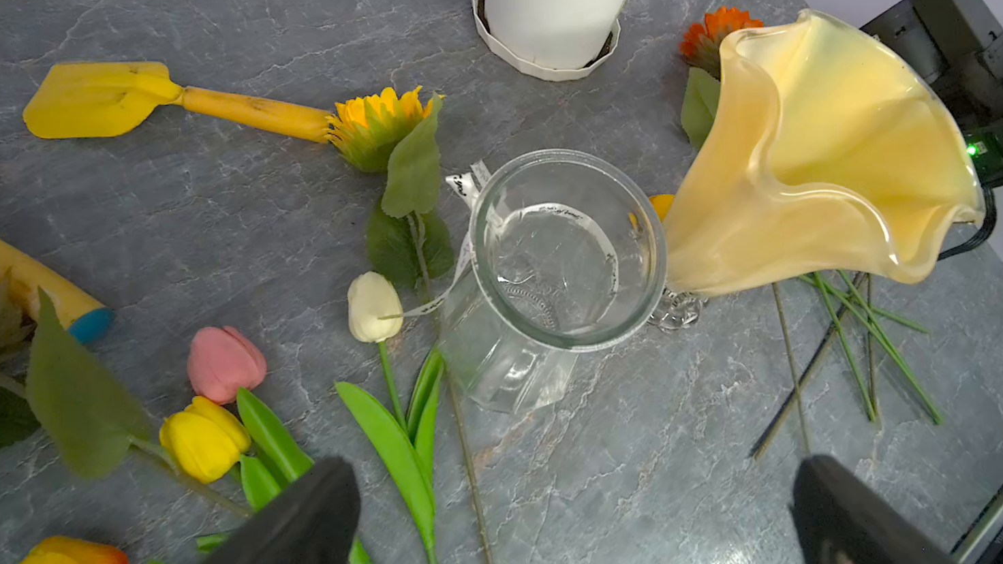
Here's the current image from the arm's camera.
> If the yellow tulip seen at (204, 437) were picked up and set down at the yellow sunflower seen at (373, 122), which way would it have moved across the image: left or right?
Right
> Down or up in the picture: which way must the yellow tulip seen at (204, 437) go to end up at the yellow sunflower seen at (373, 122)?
Up
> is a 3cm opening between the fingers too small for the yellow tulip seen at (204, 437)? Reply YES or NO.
YES
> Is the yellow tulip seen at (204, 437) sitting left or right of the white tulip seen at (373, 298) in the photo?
Left
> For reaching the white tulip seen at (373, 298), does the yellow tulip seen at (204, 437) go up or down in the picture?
Up
